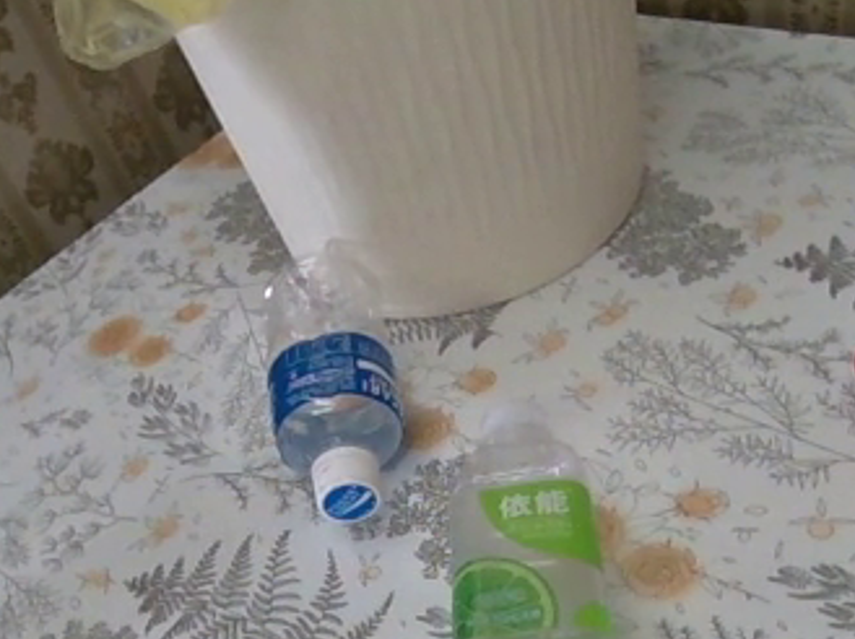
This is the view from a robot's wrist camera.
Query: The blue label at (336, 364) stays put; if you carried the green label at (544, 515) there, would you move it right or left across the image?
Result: left
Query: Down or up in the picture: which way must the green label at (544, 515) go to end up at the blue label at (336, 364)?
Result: up
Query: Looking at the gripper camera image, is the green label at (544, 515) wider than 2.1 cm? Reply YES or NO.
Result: YES
